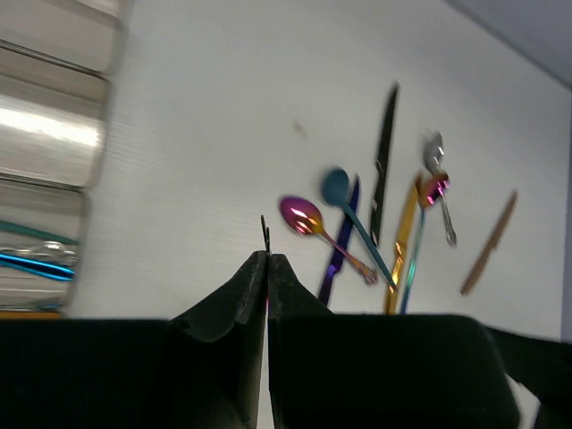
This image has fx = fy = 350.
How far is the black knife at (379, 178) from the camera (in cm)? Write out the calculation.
Real size ≈ 19.4 cm
Edge pixels: (372, 240), (391, 89)
Apparent size = sqrt((391 - 372)^2 + (240 - 89)^2) = 152 px
Depth = focal length * real size / apparent size = 350 * 19.4 / 152 = 44.7 cm
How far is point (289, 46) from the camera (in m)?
0.371
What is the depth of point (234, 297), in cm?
9.3
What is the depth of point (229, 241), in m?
0.335
